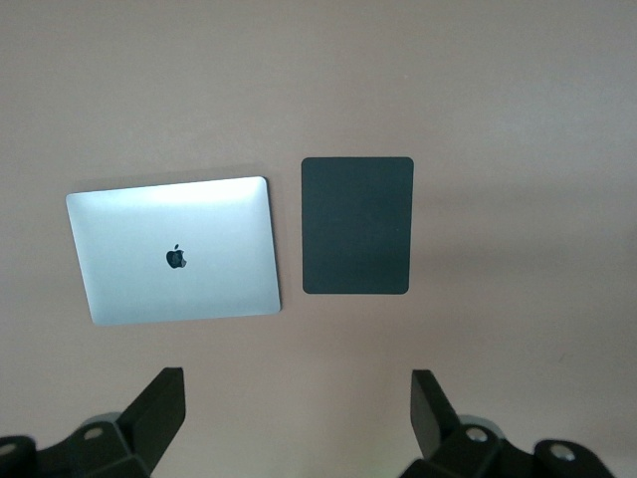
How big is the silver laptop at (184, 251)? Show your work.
True span ≈ 30.5 cm
Opposite edges: (79, 261), (273, 244)
Apparent span = sqrt((273 - 79)^2 + (261 - 244)^2) = 195 px
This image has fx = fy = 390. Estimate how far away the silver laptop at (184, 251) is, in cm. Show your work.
Depth = focal length * true span / apparent span = 390 * 30.5 / 195 = 61.0 cm
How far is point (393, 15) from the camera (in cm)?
52.5
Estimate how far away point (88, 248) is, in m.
0.589
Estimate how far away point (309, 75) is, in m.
0.541
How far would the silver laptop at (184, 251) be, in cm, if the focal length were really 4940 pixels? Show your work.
Depth = focal length * true span / apparent span = 4940 * 30.5 / 195 = 772.7 cm
